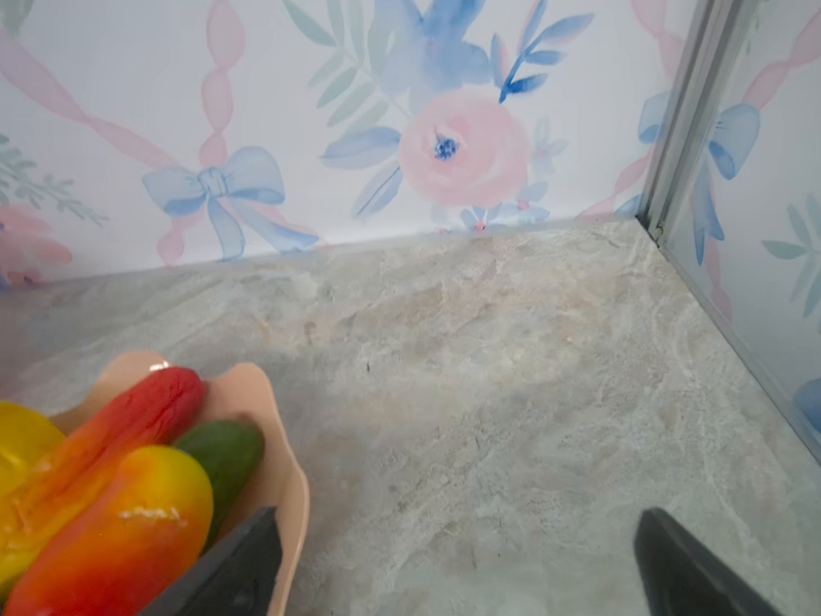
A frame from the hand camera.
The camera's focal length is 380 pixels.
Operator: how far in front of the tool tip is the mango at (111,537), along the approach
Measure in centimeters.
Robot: 2.8 centimeters.
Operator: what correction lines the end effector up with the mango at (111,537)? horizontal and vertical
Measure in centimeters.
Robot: 13.2 centimeters left and 4.5 centimeters down.
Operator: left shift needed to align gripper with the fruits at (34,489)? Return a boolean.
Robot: True
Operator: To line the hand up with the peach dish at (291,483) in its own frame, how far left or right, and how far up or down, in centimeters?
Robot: 9.2 centimeters left and 7.6 centimeters down.
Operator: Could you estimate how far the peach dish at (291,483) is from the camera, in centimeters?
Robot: 19.9 centimeters.
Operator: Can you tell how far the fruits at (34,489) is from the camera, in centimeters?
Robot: 17.2 centimeters.
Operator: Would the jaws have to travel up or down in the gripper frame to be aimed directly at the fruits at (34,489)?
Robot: Down.
